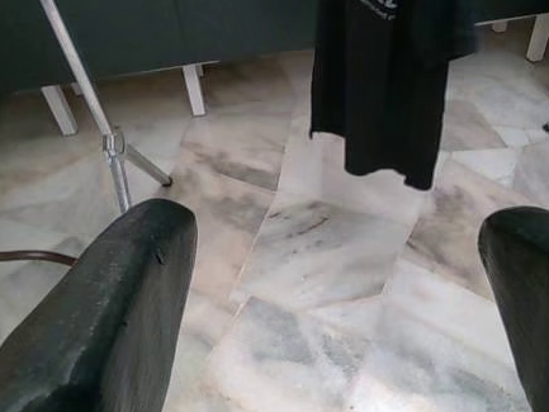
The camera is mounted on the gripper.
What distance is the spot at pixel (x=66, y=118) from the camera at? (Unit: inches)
59.0
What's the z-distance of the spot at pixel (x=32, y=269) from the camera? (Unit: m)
1.159
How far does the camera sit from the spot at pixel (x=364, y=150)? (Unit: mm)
936
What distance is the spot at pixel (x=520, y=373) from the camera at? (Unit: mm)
87
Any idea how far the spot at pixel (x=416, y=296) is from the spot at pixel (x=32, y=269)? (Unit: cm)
82.7
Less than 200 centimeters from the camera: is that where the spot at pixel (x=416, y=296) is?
Yep
